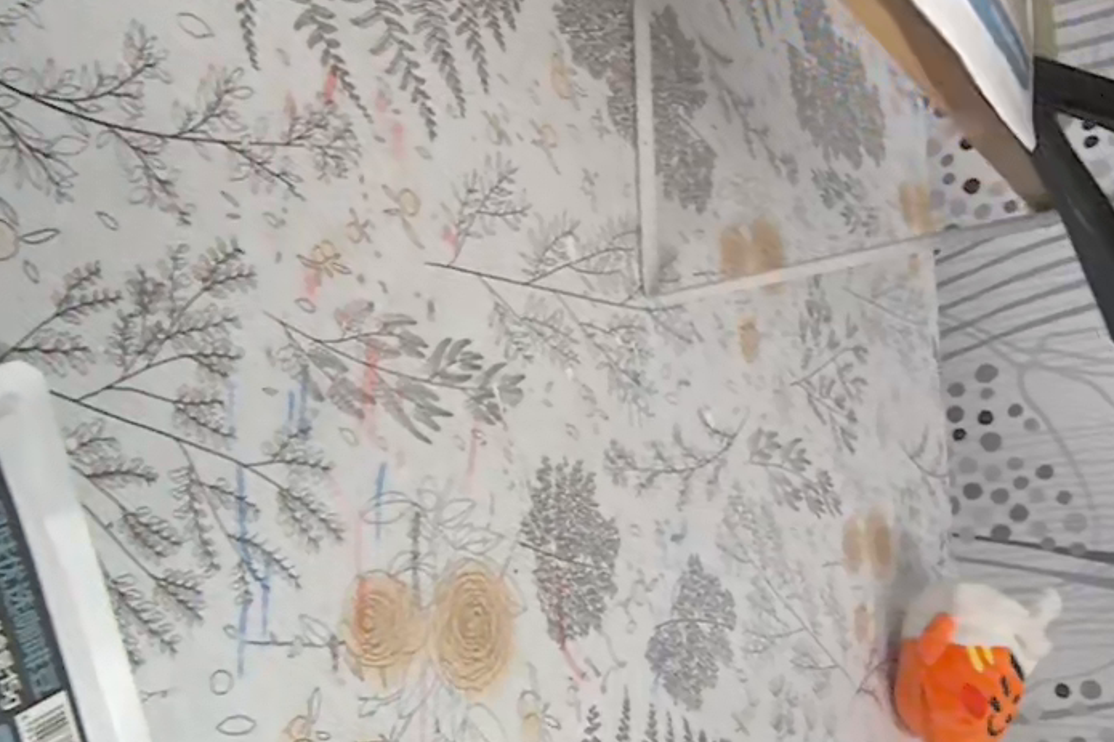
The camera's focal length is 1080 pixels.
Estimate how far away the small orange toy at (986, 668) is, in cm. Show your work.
True span ~ 7.1 cm
Edge pixels: (914, 633), (1025, 687)
Span in pixels = sqrt((1025 - 914)**2 + (687 - 633)**2) = 123 px
Distance from the camera = focal length * true span / span in pixels = 1080 * 7.1 / 123 = 62.3 cm
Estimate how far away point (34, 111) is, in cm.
25.0
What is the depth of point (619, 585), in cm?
41.2
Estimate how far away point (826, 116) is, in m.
0.64
